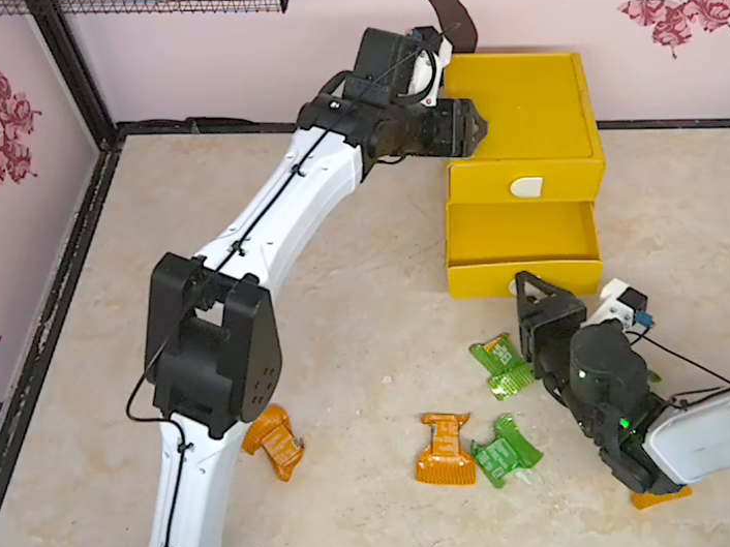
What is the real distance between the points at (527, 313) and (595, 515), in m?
0.247
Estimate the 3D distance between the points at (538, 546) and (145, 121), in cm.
89.6
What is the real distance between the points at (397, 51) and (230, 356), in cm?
34.6
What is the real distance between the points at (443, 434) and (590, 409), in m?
0.215
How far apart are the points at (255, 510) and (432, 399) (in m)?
0.242
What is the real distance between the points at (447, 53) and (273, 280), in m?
0.390
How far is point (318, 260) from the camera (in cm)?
107.2
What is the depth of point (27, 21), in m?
1.062
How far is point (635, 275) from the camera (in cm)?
107.2
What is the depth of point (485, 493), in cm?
86.2
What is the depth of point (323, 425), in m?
0.917
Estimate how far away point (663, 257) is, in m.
1.074
